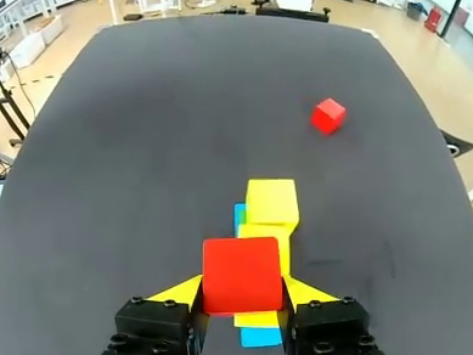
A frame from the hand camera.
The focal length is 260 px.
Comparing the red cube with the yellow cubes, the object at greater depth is the yellow cubes.
